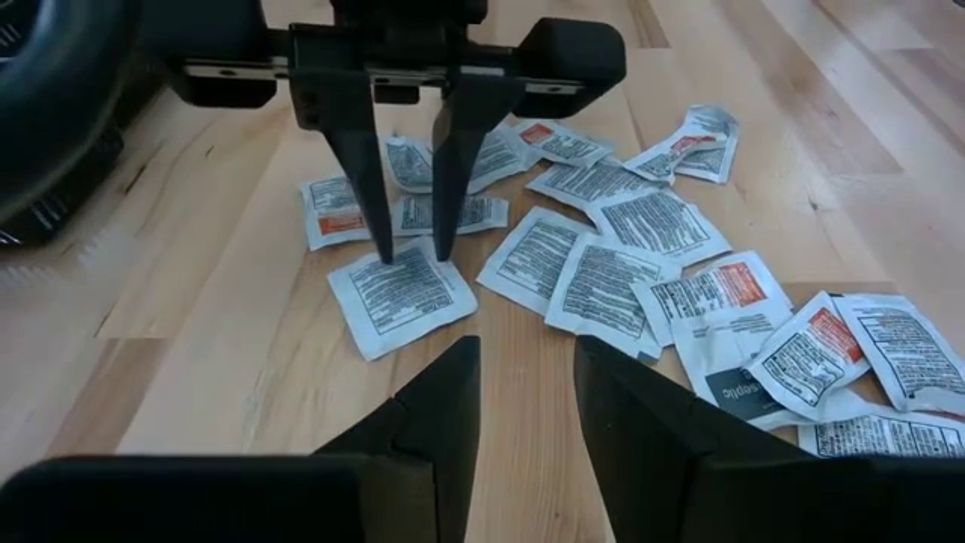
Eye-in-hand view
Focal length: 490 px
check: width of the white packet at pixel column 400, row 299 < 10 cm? Yes.
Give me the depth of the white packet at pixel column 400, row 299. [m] I'd estimate 0.215 m.
